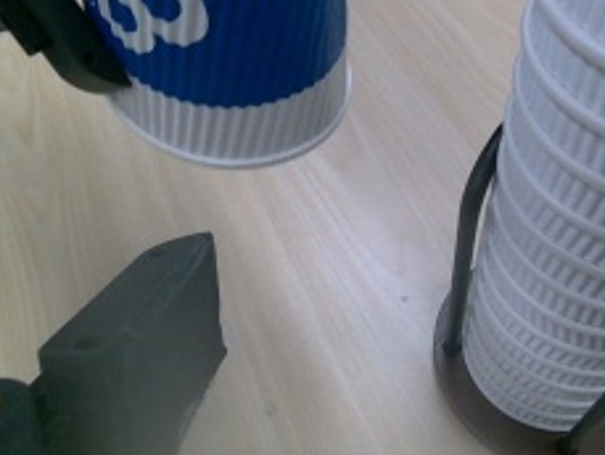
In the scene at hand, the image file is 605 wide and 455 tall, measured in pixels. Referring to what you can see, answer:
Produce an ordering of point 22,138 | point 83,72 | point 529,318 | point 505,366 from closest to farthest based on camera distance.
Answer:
point 83,72
point 529,318
point 505,366
point 22,138

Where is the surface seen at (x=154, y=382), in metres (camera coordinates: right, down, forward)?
(-0.018, 0.020, 0.076)

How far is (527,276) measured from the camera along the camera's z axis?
167 mm

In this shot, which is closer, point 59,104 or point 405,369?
point 405,369

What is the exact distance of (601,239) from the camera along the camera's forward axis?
133mm

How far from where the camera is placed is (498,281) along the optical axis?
186 millimetres

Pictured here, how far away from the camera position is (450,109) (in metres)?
0.365

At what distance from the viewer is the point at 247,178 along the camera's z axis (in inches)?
13.93

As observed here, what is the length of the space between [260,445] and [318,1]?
0.198 meters

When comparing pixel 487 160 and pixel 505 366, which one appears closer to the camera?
pixel 487 160

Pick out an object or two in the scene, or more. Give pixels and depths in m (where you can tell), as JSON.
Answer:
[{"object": "dark wire holder", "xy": [534, 435]}, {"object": "held cup", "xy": [228, 33], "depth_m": 0.131}]

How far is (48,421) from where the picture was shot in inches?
2.78

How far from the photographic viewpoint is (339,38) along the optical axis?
153 millimetres

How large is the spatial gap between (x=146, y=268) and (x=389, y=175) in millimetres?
265

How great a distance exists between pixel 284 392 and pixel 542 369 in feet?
0.412

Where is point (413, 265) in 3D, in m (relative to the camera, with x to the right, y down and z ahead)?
(0.060, 0.020, 0.302)

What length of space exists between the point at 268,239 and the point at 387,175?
8.0 cm

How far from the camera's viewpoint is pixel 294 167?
354 millimetres
